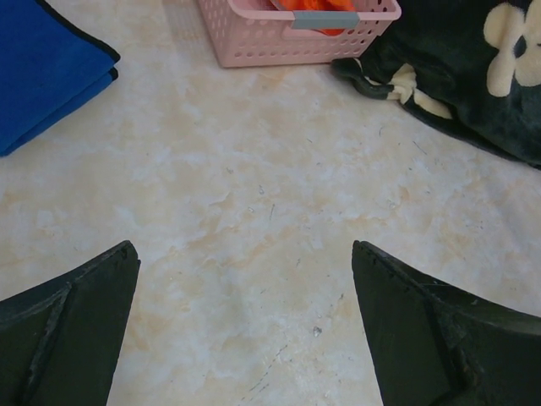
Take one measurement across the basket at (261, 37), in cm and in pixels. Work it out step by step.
Real size ≈ 20.5 cm
Opposite edges: (210, 33), (380, 33)
Apparent size = 380 − 210 = 170 px
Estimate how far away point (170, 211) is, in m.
0.342
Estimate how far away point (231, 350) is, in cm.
30.8
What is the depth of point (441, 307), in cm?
8.1
